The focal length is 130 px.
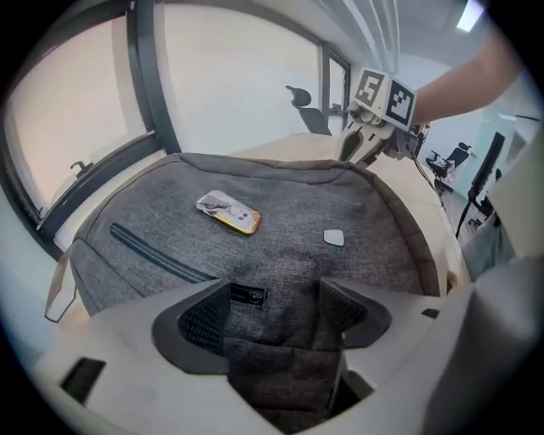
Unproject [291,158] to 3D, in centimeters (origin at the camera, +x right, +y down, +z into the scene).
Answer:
(5.6, -19.1, 38.9)

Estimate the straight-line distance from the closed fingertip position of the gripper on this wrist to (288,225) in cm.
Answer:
4.7

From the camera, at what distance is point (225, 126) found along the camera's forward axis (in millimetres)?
651

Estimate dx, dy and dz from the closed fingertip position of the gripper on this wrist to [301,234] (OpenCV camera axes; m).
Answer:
(0.016, -0.038, 0.003)

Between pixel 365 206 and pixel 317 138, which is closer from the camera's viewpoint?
pixel 365 206

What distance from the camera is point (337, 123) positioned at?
158.6 cm

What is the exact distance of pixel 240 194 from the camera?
0.131 metres

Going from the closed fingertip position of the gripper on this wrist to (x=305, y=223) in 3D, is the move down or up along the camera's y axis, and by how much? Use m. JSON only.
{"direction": "up", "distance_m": 0.048}

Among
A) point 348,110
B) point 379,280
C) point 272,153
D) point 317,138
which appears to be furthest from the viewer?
point 317,138

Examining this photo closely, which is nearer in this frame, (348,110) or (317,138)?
(348,110)

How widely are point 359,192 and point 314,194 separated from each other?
57 millimetres

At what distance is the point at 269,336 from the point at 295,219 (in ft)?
0.346

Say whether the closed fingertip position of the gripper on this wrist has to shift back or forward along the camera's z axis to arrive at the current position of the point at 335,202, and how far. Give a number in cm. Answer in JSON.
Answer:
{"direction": "forward", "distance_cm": 2.1}

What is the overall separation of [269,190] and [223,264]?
8.8 centimetres

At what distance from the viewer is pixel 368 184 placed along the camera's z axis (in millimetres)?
137

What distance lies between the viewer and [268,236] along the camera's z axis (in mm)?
113

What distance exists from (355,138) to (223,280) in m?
0.291

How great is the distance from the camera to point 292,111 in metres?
0.915

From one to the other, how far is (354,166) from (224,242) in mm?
222

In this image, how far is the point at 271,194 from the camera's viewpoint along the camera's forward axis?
0.136 meters

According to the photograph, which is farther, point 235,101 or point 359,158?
point 235,101

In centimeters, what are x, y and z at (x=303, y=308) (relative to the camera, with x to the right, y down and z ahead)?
(2.3, 7.2, 8.7)

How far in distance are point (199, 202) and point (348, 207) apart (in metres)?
0.149

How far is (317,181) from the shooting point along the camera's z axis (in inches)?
5.91

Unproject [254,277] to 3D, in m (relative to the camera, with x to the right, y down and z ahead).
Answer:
(-0.016, 0.049, 0.100)

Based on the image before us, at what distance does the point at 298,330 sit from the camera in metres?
0.072

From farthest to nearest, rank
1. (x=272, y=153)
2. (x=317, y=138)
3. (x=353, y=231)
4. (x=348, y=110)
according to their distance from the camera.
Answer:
(x=317, y=138)
(x=272, y=153)
(x=348, y=110)
(x=353, y=231)
